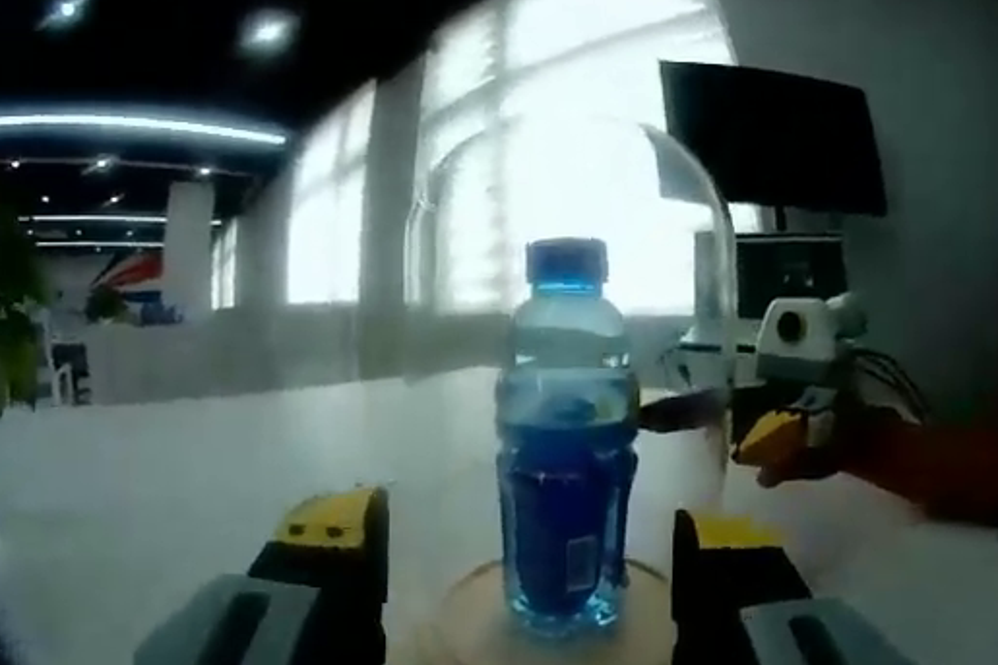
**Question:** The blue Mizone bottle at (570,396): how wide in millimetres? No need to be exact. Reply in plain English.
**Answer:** The breadth of the blue Mizone bottle at (570,396) is about 60 mm.

